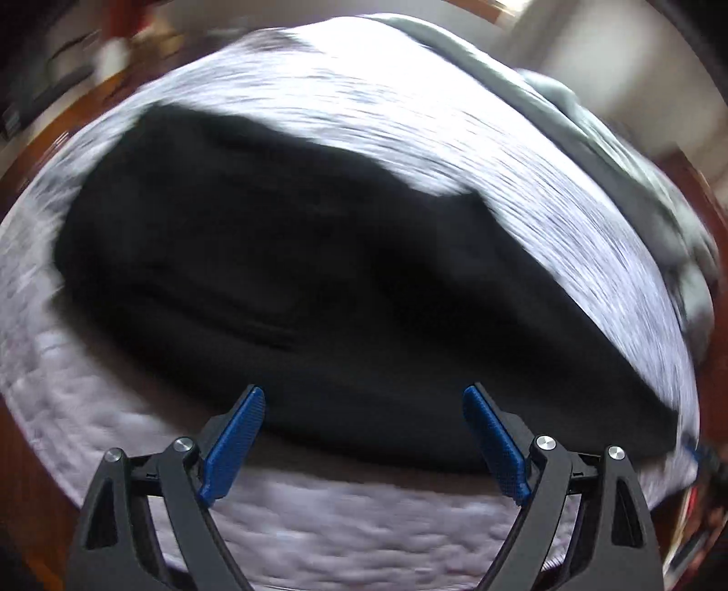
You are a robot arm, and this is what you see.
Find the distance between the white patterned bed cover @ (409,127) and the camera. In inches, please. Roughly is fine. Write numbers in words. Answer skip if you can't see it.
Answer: twelve inches
